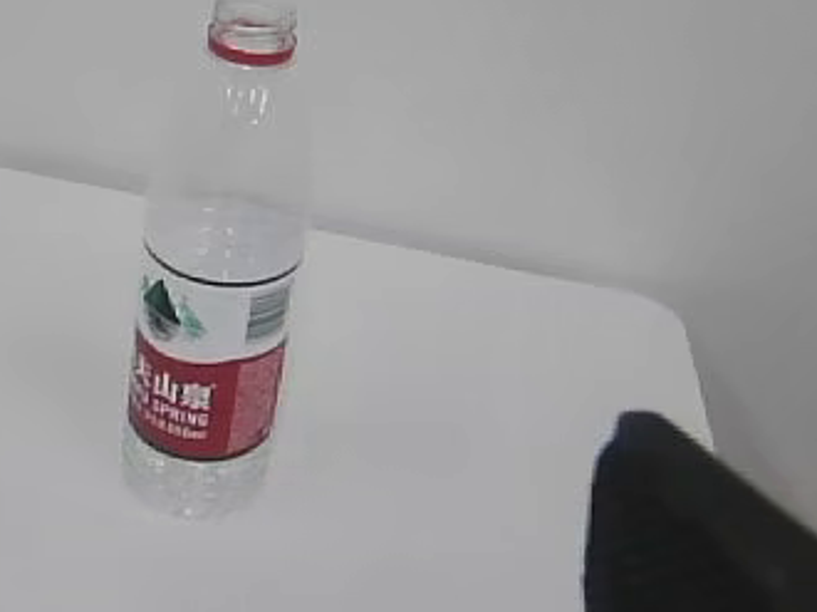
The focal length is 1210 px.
the label near (209, 335) distance from the bottle near (231, 184):
0.062 m
the bottle near (231, 184) width, estimated:
0.059 m
the label near (209, 335) distance from lens:
0.458 m
